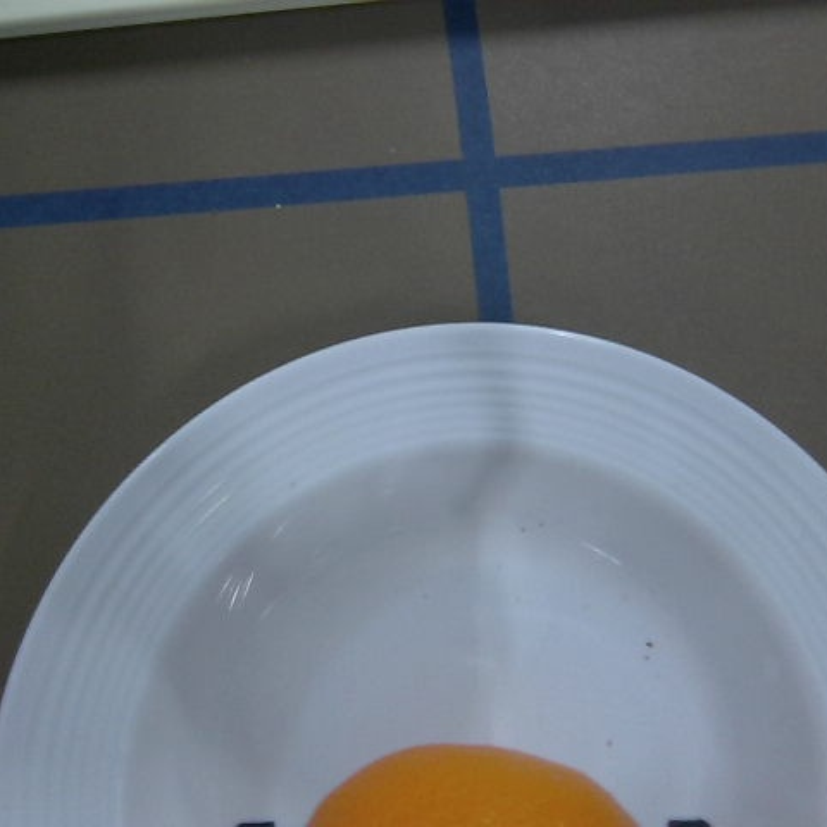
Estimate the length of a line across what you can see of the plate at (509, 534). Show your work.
Actual size ≈ 10.9 cm
Edge pixels: (473, 324), (473, 741)
Size in pixels = 741 − 324 = 417 px
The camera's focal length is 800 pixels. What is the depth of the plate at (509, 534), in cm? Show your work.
Distance = focal length × actual size ÷ size in pixels = 800 × 10.9 ÷ 417 = 20.9 cm
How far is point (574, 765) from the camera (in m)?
0.209
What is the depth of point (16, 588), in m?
0.220
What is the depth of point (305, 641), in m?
0.208
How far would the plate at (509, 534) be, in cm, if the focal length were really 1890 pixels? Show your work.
Distance = focal length × actual size ÷ size in pixels = 1890 × 10.9 ÷ 417 = 49.4 cm
